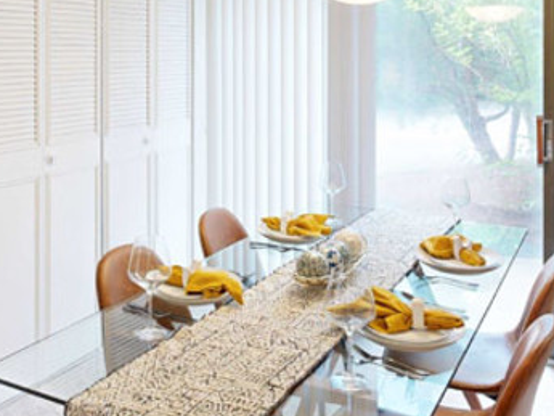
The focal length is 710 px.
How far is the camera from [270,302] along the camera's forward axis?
2.10 meters

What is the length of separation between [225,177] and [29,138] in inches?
53.1

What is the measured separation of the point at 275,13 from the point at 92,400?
9.28 ft

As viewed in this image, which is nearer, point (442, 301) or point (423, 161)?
point (442, 301)

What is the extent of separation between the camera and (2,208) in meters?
3.04

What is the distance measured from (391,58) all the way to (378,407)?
256 cm

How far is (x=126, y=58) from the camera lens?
11.9 feet

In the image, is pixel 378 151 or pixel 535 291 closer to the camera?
pixel 535 291

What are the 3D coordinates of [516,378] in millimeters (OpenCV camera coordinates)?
(525, 367, 1639)

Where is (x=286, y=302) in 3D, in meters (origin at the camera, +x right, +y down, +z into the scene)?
(0.03, 0.26, 2.10)

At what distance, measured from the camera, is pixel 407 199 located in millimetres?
3859

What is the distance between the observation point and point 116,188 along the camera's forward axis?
3665 millimetres

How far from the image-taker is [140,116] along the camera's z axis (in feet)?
12.4

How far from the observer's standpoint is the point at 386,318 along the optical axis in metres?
1.93

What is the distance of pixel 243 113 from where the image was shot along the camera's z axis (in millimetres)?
4108

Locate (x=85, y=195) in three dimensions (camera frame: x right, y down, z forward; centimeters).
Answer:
(-94, -7, 348)

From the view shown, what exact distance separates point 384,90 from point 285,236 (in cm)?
145

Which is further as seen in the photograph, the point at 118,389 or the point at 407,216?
the point at 407,216

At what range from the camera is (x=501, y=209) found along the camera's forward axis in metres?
3.65

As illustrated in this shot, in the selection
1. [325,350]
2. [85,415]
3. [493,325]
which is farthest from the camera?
[493,325]

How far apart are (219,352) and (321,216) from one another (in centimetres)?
123

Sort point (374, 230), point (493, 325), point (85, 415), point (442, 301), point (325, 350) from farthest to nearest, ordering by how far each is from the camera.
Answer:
point (493, 325) → point (374, 230) → point (442, 301) → point (325, 350) → point (85, 415)

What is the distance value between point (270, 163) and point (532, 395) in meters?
2.52
